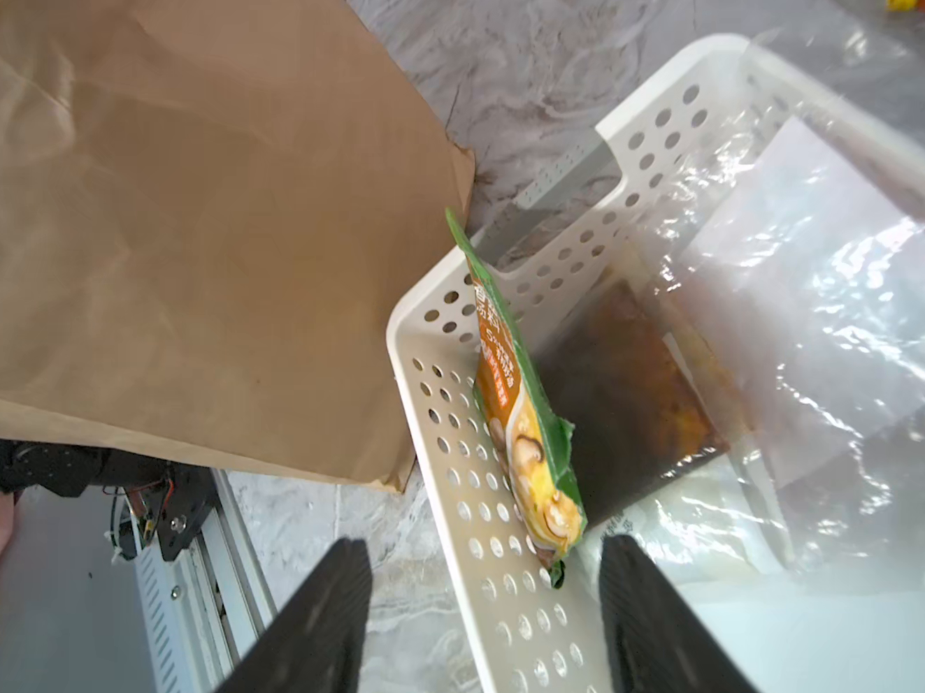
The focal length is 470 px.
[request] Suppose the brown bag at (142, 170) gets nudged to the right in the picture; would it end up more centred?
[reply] Yes
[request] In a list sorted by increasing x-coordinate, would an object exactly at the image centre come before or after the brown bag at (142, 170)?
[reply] After
